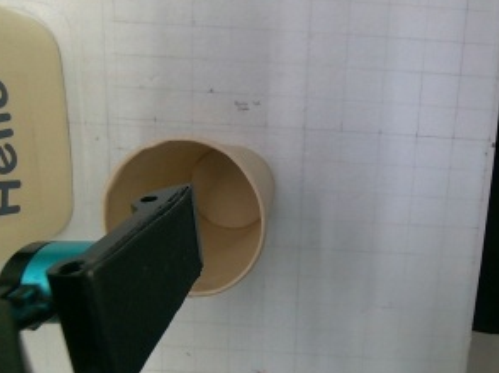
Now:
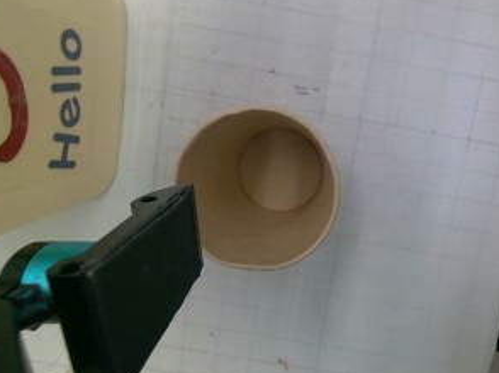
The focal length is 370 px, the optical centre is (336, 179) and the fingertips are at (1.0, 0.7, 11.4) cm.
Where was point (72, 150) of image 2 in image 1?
[12, 195]
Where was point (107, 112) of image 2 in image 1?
[51, 151]
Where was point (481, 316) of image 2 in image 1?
[452, 309]
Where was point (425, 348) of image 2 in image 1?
[400, 346]
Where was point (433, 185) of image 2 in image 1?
[387, 185]
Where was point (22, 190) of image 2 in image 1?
out of view
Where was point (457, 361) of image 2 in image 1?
[434, 356]
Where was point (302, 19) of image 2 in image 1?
[234, 35]
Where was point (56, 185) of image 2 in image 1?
[0, 232]
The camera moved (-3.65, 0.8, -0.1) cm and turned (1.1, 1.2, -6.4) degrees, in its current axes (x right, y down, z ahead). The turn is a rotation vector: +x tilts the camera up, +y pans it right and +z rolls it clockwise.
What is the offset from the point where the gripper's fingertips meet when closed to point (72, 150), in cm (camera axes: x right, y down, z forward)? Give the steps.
Same point in image 1: (12, 195)
Lens distortion: small
Corrected for the turn = (12, 195) rotated by (-1.1, -1.2, 6.4) degrees = (-2, 165)
Parallax in x = -2 - 72 = -74 px
Pixels from centre = -2 - 336 = -338 px
Depth = (focal length * move right - pixels from centre * move ahead) / parallax = (370 * (-3.65) - (-338) * (-0.1)) / (-74) = (-1350.5 - 33.8) / (-74) = -1384.3 / (-74) = 18.7 cm
Right of the camera = (x - centre x) * depth / focal length = (72 - 336) * 18.7 / 370 = -13.3 cm
Down from the camera = (y - centre y) * depth / focal length = (150 - 179) * 18.7 / 370 = -1.5 cm
Offset = (right, down, depth) - fingertips = (-13.3, -1.5, 18.7) - (1.0, 0.7, 11.4) = (-14.3, -2.2, 7.3) cm
Would the fingertips close on that exact spot? no
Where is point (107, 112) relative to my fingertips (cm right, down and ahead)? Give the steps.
Same point in image 1: (51, 151)
Lens distortion: small
Corrected for the turn = (51, 151) rotated by (-1.1, -1.2, 6.4) degrees = (44, 125)
Parallax in x = 44 - 107 = -63 px
Pixels from centre = 44 - 336 = -292 px
Depth = (focal length * move right - pixels from centre * move ahead) / parallax = (370 * (-3.65) - (-292) * (-0.1)) / (-63) = (-1350.5 - 29.2) / (-63) = -1379.7 / (-63) = 21.9 cm
Right of the camera = (x - centre x) * depth / focal length = (107 - 336) * 21.9 / 370 = -13.6 cm
Down from the camera = (y - centre y) * depth / focal length = (112 - 179) * 21.9 / 370 = -4.0 cm
Offset = (right, down, depth) - fingertips = (-13.6, -4.0, 21.9) - (1.0, 0.7, 11.4) = (-14.6, -4.7, 10.5) cm
Would the fingertips close on that exact spot? no
